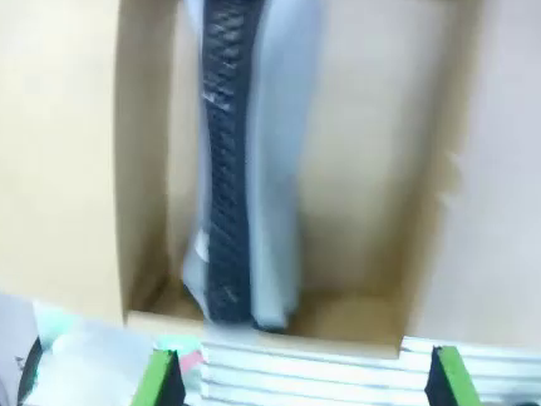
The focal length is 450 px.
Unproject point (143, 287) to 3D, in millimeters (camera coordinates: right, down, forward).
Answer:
(-89, 58, 304)

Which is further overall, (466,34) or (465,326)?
(465,326)

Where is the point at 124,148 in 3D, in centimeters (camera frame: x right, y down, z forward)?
(-8.6, -3.3, 25.8)

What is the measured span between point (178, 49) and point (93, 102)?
0.088 metres

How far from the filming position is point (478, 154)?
29.8 centimetres

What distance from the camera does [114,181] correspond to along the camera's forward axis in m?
0.249

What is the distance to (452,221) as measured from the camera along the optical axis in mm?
316

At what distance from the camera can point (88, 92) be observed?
235 millimetres

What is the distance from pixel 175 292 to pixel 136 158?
4.13 inches

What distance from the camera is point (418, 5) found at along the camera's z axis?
272mm

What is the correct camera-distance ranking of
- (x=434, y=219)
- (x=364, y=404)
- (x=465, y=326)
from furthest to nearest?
(x=364, y=404)
(x=465, y=326)
(x=434, y=219)

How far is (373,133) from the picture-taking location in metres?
0.305

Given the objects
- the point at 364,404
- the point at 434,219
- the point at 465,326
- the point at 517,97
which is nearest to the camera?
the point at 434,219

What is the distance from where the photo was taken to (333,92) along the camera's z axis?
29.8 centimetres

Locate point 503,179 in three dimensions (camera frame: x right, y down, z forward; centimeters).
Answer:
(17.0, -2.0, 30.1)

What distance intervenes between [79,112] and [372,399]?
1.617ft

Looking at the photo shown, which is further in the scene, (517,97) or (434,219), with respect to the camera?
(517,97)

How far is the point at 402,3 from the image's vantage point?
10.76 inches

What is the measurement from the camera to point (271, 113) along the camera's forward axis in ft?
0.748

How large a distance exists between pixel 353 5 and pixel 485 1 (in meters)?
0.103

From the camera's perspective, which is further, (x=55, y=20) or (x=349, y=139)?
(x=349, y=139)

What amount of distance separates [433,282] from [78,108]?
279mm

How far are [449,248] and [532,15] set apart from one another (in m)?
0.185
